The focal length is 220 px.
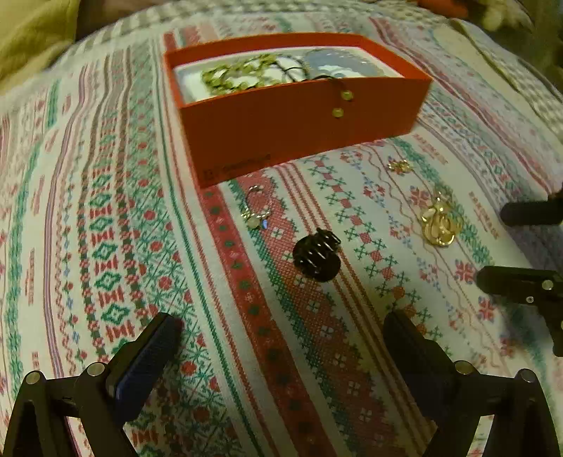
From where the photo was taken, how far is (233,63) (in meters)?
0.154

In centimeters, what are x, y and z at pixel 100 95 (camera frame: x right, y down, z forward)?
(-19.9, -15.4, 19.0)

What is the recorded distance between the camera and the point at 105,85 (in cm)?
19.7

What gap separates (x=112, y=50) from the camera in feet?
0.675

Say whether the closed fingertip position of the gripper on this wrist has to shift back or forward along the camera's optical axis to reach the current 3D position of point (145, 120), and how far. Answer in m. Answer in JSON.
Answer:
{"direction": "forward", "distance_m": 0.037}

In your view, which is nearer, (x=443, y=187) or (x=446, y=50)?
(x=443, y=187)

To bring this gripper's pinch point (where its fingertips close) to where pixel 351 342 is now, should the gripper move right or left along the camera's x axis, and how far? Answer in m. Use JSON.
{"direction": "right", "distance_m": 0.032}

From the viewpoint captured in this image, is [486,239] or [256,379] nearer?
[256,379]

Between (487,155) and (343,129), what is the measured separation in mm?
158

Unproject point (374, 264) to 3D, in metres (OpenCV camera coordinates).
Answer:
(0.049, 0.015, 0.126)

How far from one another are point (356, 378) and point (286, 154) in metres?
0.131

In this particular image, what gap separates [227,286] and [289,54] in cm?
18.4

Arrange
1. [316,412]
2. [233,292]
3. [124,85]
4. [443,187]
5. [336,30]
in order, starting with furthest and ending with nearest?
[336,30] > [124,85] > [443,187] > [233,292] > [316,412]

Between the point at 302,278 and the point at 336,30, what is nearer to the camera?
the point at 302,278

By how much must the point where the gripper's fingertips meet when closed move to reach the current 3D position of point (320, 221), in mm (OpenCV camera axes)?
(21, -43, 7)

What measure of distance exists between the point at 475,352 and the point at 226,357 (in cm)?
13.6

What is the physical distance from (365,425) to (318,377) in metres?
0.034

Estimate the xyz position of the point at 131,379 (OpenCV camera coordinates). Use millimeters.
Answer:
(-49, 47, 61)

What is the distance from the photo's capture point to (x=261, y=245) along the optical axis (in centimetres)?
12.8

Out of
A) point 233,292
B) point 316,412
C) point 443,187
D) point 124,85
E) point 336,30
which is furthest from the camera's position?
point 336,30

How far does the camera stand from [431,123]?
0.625 feet

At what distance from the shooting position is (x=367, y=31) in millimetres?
265

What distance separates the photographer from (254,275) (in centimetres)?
12.0

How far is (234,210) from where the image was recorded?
0.138m

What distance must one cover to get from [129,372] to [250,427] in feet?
0.184

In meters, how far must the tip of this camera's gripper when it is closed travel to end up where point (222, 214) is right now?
0.057

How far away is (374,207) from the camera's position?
145mm
